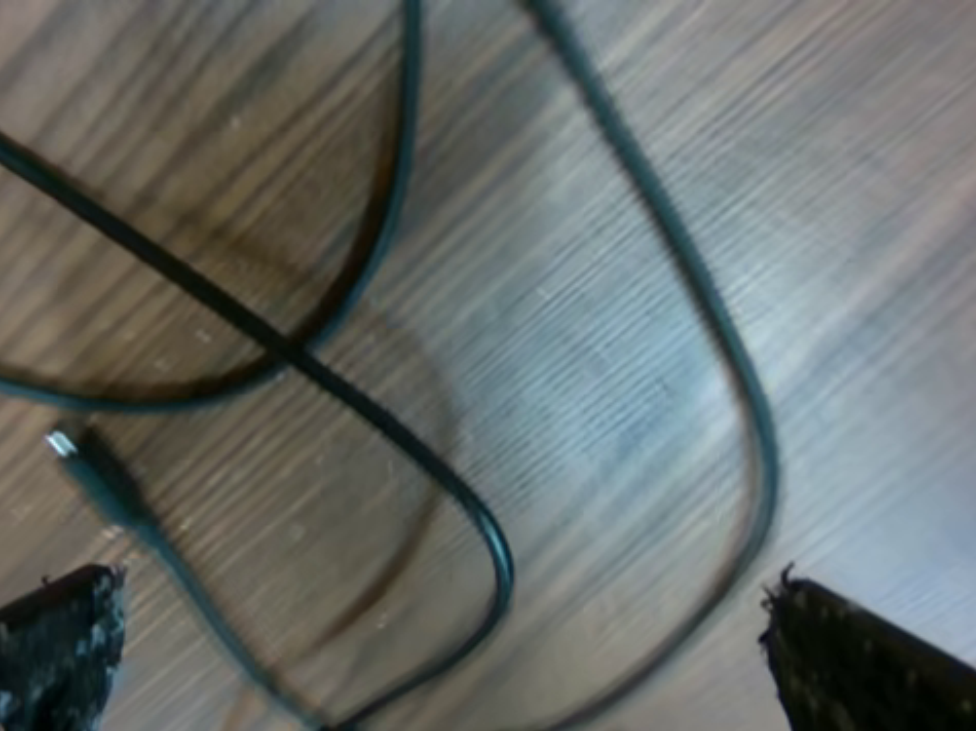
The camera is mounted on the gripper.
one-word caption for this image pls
Cable

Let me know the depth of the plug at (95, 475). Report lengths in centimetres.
16.8

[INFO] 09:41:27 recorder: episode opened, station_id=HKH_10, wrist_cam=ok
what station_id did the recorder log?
HKH_10

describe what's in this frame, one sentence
A dark cable with a metal-tipped connector lies in loose curves on a wood-grain surface, with dark, ragged-edged gripper tips at the lower left and right corners.

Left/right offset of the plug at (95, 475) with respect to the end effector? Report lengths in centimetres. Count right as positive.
-9.0

